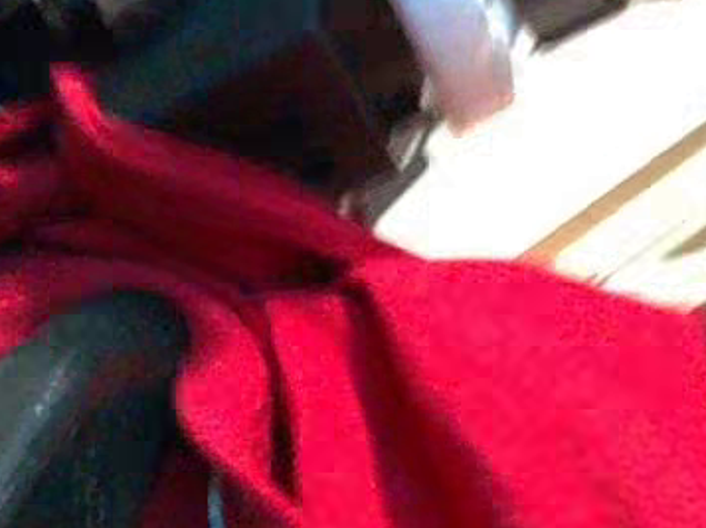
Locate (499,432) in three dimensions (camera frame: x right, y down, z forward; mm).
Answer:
(13, 15, 68)

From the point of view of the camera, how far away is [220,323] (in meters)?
0.086

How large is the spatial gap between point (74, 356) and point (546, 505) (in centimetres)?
4.4

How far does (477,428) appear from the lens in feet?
0.226

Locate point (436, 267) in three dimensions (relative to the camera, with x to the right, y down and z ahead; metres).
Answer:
(0.009, 0.001, 0.084)

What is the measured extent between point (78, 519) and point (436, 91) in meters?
0.059

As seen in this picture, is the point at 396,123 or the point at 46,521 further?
the point at 396,123

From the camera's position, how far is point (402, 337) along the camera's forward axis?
77 millimetres

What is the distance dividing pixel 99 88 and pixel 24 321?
2.7 centimetres

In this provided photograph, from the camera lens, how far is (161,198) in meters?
0.087

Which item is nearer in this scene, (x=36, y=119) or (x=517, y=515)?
(x=517, y=515)

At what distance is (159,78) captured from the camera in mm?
89

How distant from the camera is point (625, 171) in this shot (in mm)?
620

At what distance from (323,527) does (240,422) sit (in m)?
0.013

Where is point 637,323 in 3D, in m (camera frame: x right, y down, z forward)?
(0.029, 0.006, 0.081)

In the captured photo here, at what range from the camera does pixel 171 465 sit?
0.083 meters

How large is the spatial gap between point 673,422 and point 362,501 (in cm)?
2.9

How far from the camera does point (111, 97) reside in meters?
0.089

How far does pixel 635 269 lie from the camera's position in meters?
0.637

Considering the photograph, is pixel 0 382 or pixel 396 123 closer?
pixel 0 382

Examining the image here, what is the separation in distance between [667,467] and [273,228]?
1.80 inches
